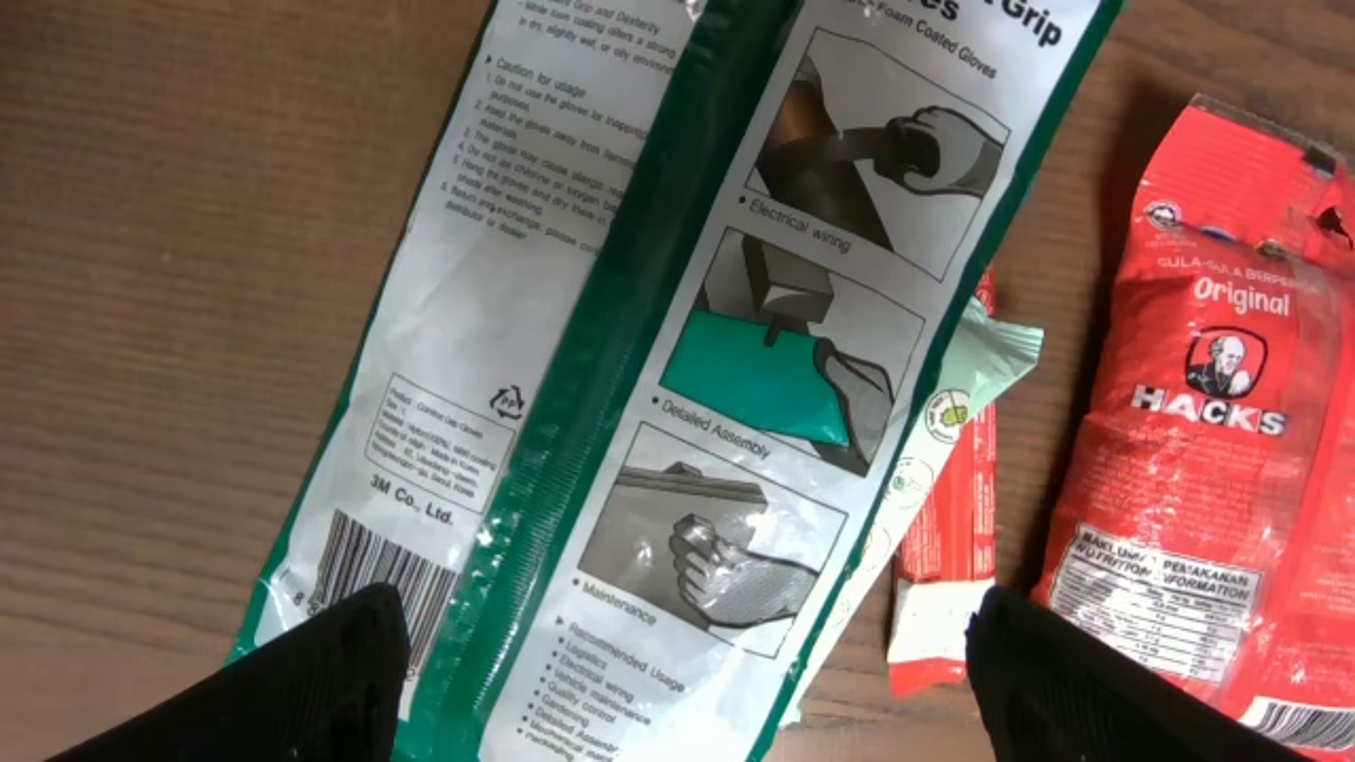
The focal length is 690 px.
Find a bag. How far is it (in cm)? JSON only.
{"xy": [680, 422], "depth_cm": 14.9}
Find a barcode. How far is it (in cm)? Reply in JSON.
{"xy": [365, 559], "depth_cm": 16.3}
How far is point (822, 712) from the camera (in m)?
0.200
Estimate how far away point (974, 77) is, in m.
0.148
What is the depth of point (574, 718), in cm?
15.7
